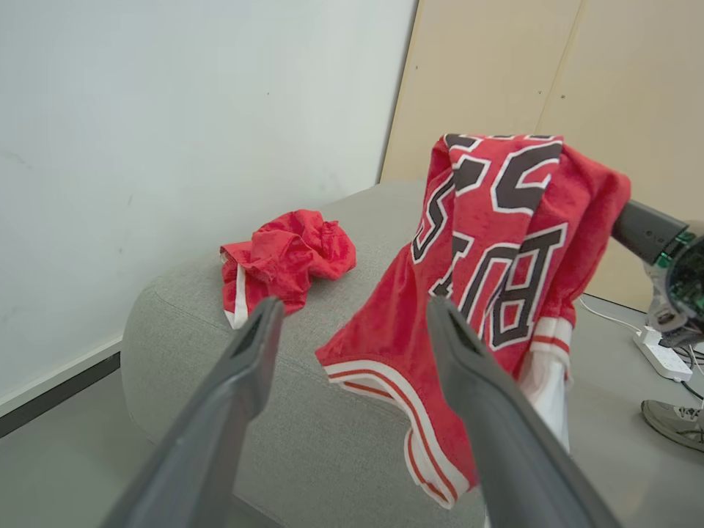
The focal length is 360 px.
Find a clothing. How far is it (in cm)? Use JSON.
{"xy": [301, 248], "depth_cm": 41.4}
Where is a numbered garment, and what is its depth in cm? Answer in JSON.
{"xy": [523, 200], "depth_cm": 17.9}
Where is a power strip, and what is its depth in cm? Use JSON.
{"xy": [663, 356], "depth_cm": 107.9}
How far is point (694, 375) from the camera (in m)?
1.05
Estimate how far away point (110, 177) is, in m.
0.58
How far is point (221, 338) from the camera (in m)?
0.41
